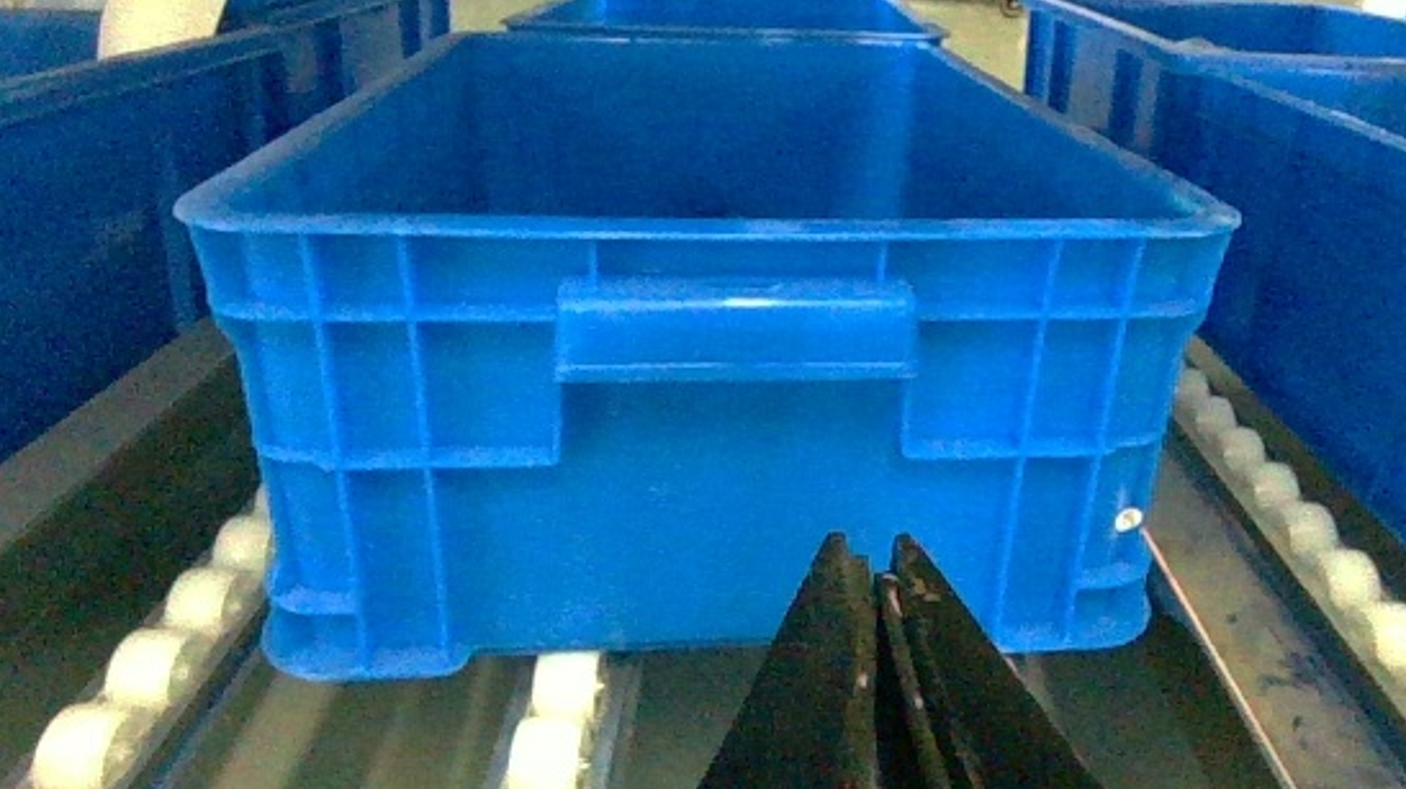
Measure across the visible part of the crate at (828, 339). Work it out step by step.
Physical span ≈ 29.2 cm
Edges: (241, 365), (1197, 323)
Span in pixels = √((1197 − 241)² + (365 − 323)²) = 957 px
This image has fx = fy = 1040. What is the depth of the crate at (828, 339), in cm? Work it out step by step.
Depth = focal length × physical span / span in pixels = 1040 × 29.2 / 957 = 31.7 cm
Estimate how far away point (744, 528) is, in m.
0.340
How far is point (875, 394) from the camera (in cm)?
32.1
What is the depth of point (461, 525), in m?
0.329
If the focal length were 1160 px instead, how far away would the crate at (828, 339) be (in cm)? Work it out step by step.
Depth = focal length × physical span / span in pixels = 1160 × 29.2 / 957 = 35.4 cm
